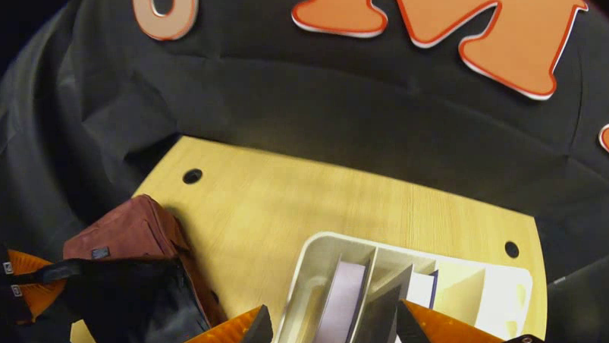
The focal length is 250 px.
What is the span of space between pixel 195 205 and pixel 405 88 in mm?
487

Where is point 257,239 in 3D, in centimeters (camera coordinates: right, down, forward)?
(-9.2, 14.6, 44.8)

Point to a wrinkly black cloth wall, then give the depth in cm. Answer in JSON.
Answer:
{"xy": [307, 106], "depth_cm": 42.2}

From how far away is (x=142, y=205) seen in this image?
38.0 centimetres

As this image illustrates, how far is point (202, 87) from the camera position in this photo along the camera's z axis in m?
0.45

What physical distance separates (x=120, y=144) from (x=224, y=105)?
313mm

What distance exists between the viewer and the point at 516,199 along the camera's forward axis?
0.41 meters

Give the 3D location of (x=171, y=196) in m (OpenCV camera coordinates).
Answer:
(-0.326, 0.057, 0.529)

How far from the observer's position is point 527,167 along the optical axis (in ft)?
1.04

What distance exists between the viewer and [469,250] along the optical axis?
1.344ft

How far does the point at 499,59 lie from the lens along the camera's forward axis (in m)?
0.19

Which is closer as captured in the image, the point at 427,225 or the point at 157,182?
the point at 427,225

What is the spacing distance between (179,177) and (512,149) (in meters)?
0.73

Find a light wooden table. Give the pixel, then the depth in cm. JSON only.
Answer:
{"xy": [292, 205], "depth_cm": 50.5}

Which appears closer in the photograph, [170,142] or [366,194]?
[366,194]

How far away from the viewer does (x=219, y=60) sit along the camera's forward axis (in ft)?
1.23

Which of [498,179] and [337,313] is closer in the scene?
[337,313]

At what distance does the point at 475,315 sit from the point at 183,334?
0.44 metres

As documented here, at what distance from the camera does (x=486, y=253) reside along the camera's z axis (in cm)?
40.1
